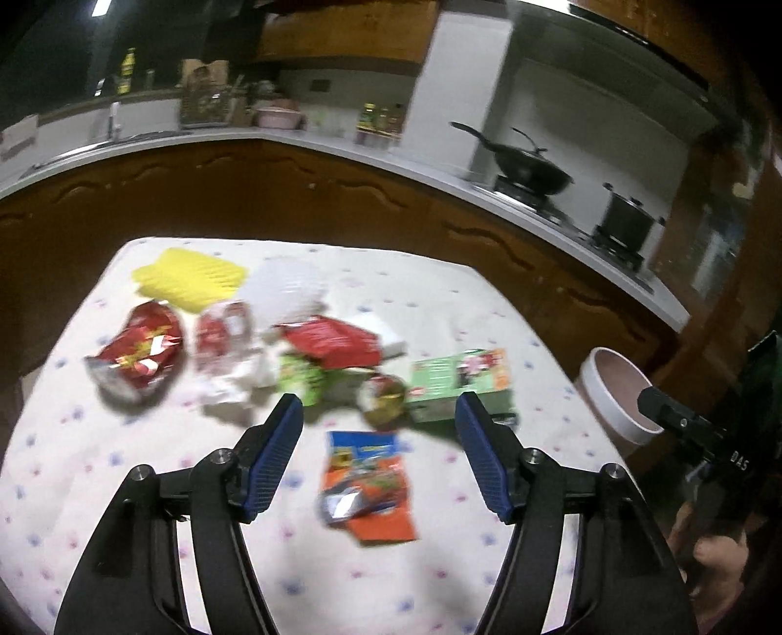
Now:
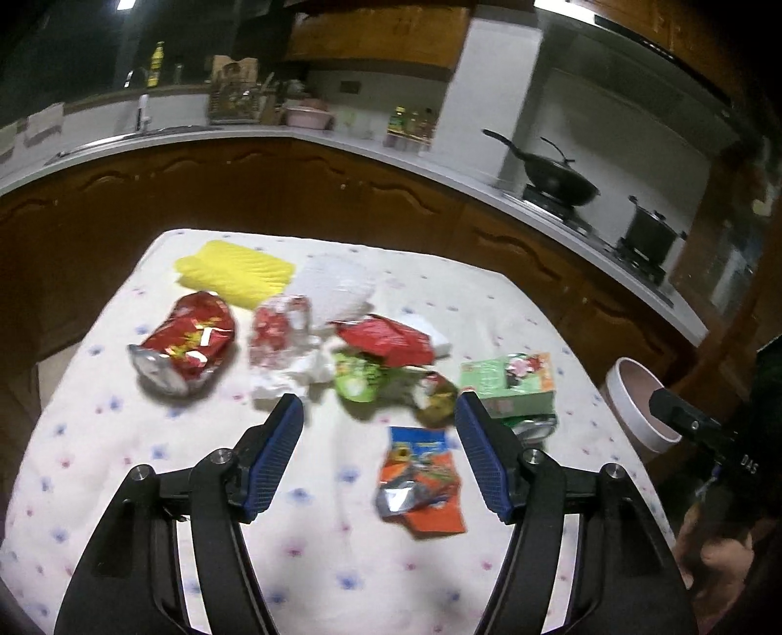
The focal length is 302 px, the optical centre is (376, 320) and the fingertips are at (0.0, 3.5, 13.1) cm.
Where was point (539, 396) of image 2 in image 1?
[494, 395]
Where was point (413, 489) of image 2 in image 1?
[360, 494]
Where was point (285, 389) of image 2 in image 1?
[226, 394]
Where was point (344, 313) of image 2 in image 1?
[292, 316]
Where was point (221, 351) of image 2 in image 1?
[170, 359]
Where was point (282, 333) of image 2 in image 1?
[222, 339]
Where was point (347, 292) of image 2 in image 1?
[297, 293]
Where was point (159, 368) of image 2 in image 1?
[114, 377]
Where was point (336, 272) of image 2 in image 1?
[285, 274]
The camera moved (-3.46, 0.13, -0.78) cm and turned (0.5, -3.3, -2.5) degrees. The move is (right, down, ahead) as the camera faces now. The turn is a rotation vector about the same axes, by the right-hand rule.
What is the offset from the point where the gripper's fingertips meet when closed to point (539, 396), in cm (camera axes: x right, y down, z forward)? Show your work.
In image 1: (494, 395)
Lens distortion: too large to triangulate
Estimated depth ~ 22.0 cm
Right of the camera ~ 13.6 cm
Down from the camera ~ 6.4 cm
Offset = (right, down, depth) - fingertips = (13.6, 6.4, 22.0) - (0.0, 3.5, 13.1) = (13.6, 2.9, 8.9) cm
Is that point where the fingertips would close? no
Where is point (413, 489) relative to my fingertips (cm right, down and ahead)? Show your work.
In image 1: (360, 494)
Lens distortion: too large to triangulate
Estimated depth ~ 17.8 cm
Right of the camera ~ 2.5 cm
Down from the camera ~ 11.3 cm
Offset = (right, down, depth) - fingertips = (2.5, 11.3, 17.8) - (0.0, 3.5, 13.1) = (2.5, 7.8, 4.7) cm
Is that point where the fingertips would close? no
